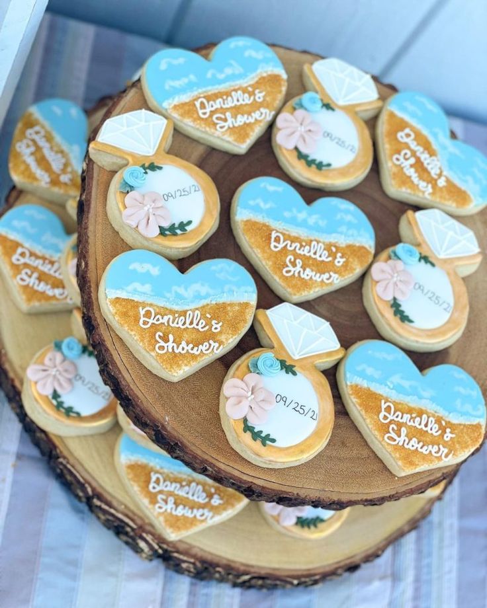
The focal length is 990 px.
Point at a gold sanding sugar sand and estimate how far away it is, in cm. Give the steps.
Location: (319, 267)
Edge pixels: (247, 240), (364, 267)
Size in the image = sqrt((364 - 247)^2 + (267 - 240)^2) = 120 px
True size: about 7.4 cm
Distance from the camera = focal length * true size / size in the image = 990 * 7.4 / 120 = 61.0 cm
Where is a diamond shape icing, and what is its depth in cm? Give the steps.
Location: (302, 331)
Edge pixels: (267, 310), (335, 349)
Size in the image = sqrt((335 - 267)^2 + (349 - 310)^2) = 78 px
True size: about 4.7 cm
Distance from the camera = focal length * true size / size in the image = 990 * 4.7 / 78 = 59.7 cm
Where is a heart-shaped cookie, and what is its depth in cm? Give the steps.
Location: (177, 310)
Edge pixels: (98, 298), (251, 319)
Size in the image = sqrt((251 - 98)^2 + (319 - 298)^2) = 154 px
True size: about 8.8 cm
Distance from the camera = focal length * true size / size in the image = 990 * 8.8 / 154 = 56.6 cm
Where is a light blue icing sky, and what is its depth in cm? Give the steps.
Location: (175, 283)
Edge pixels: (106, 275), (255, 287)
Size in the image = sqrt((255 - 106)^2 + (287 - 275)^2) = 149 px
True size: about 8.6 cm
Distance from the camera = focal length * true size / size in the image = 990 * 8.6 / 149 = 57.1 cm
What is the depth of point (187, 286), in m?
0.571
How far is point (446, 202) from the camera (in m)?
0.659
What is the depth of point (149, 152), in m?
0.592
